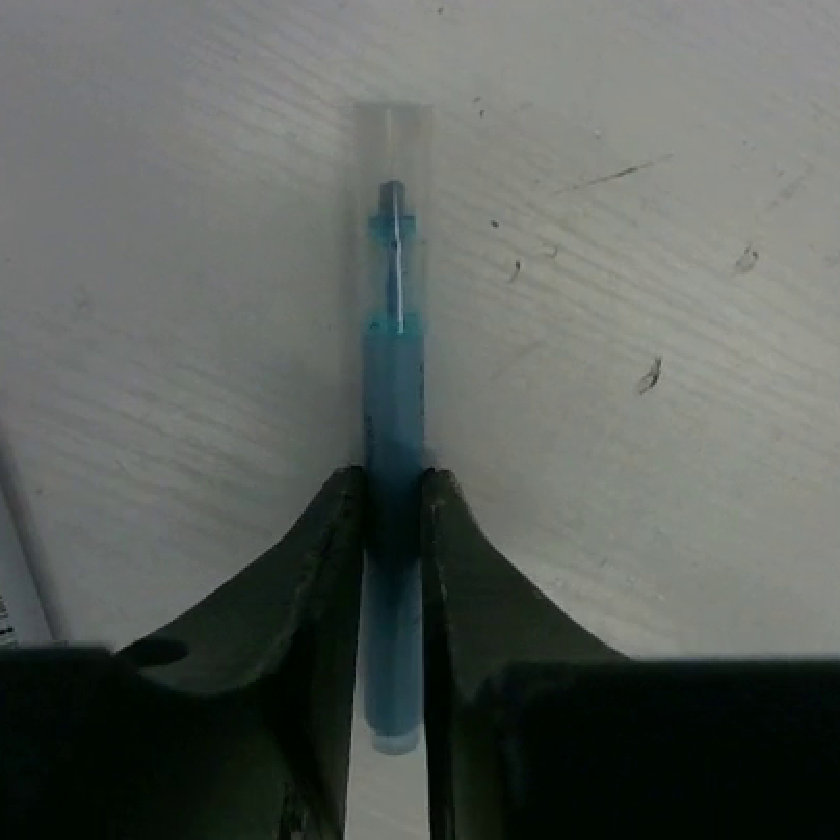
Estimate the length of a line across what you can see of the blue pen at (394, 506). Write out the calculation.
True size ≈ 12.1 cm
Edge pixels: (394, 105), (394, 751)
Size in the image = 751 - 105 = 646 px
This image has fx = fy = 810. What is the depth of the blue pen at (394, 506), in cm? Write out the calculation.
Depth = focal length × true size / size in the image = 810 × 12.1 / 646 = 15.2 cm
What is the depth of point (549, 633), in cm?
7.8
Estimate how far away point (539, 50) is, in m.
0.138
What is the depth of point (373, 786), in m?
0.162
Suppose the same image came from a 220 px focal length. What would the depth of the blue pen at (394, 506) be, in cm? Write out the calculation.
Depth = focal length × true size / size in the image = 220 × 12.1 / 646 = 4.1 cm
